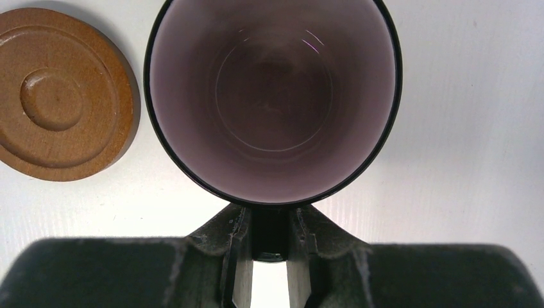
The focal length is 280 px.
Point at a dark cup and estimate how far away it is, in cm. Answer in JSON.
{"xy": [272, 77], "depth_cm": 16.8}
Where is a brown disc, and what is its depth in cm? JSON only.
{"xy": [67, 102], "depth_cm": 18.3}
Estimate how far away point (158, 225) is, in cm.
20.6
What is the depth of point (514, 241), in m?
0.211
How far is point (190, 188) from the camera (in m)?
0.201
